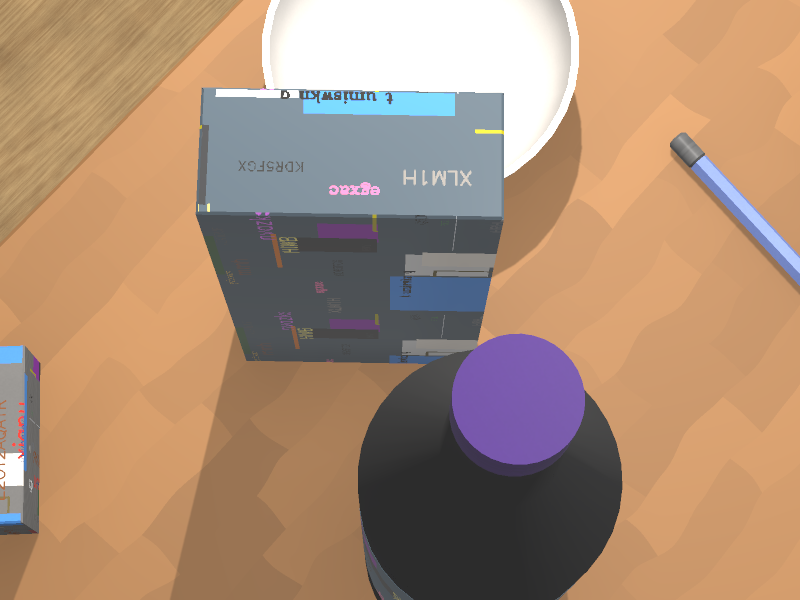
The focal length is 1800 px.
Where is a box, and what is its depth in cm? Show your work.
Pixel: (352, 219)
Edges: (199, 223), (501, 229)
Size in pixels = sqrt((501 - 199)**2 + (229 - 223)**2) = 302 px
Real size ~ 9.0 cm
Depth = focal length * real size / size in pixels = 1800 * 9.0 / 302 = 53.6 cm
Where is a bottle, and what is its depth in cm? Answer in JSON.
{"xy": [487, 477], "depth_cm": 42.7}
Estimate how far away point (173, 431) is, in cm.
70.6
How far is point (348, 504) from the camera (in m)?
0.699
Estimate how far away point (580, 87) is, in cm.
74.3
